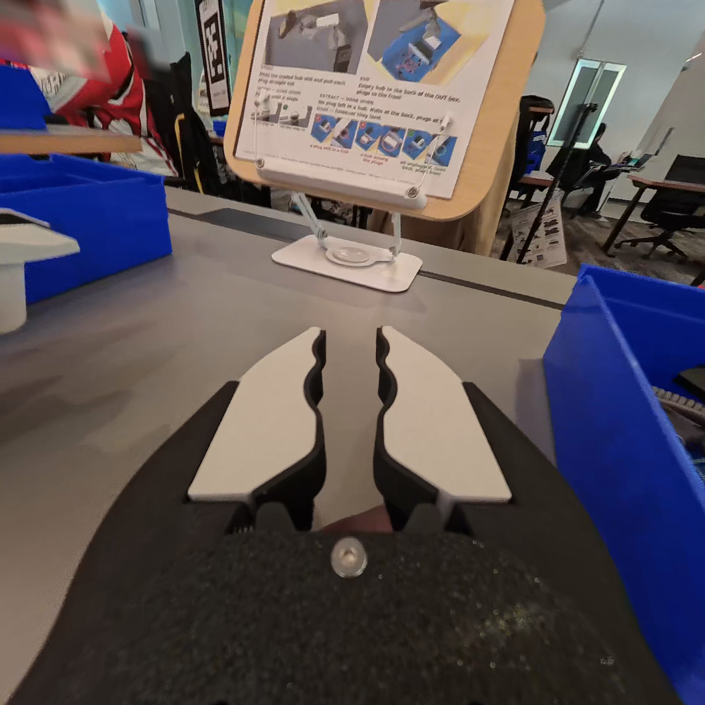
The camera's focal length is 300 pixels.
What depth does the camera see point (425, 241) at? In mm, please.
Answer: 1684 millimeters
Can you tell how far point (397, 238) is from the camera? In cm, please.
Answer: 44.0 centimeters
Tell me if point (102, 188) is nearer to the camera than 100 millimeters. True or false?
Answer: False
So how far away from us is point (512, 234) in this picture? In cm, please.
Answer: 212.4 centimeters
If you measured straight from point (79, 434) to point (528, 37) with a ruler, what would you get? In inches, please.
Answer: 21.0 inches
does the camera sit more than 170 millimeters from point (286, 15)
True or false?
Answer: True
